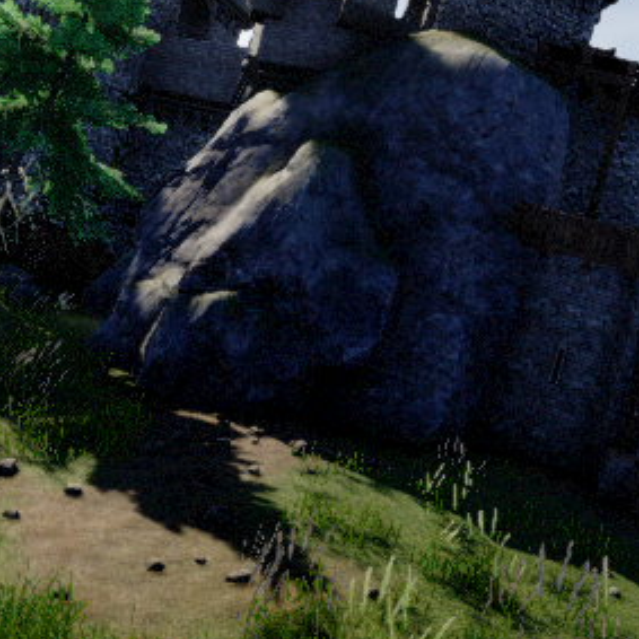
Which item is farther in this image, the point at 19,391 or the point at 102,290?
the point at 102,290

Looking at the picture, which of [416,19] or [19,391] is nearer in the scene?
[19,391]

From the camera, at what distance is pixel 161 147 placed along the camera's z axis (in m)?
34.7

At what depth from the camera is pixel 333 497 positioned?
35.4 feet

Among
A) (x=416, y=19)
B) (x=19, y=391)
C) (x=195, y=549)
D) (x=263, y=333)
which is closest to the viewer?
(x=195, y=549)

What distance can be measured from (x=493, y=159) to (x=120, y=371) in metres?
9.66

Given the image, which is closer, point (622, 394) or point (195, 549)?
point (195, 549)

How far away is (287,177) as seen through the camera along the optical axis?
54.0 feet

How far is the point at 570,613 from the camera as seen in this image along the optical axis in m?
8.59

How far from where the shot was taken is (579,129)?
22651 mm

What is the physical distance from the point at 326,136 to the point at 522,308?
20.9 feet

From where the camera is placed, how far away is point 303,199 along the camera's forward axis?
52.1 ft

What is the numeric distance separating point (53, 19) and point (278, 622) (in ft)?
109

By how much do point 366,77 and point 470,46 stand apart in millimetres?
2926

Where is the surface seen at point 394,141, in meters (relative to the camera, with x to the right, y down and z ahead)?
(1.92, -4.44, 17.54)

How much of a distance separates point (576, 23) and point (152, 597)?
2055 centimetres

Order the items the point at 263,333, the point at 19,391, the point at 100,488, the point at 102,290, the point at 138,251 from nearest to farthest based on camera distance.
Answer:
the point at 100,488 → the point at 19,391 → the point at 263,333 → the point at 138,251 → the point at 102,290

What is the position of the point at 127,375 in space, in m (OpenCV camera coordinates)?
(-3.74, 1.09, 15.95)

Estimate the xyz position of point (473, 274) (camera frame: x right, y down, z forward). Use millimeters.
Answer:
(3602, -1070, 16233)

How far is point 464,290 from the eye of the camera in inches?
634

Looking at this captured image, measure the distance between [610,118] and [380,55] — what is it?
675 cm

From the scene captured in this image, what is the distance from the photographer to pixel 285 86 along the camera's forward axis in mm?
21396

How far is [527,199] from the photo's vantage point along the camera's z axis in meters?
16.9
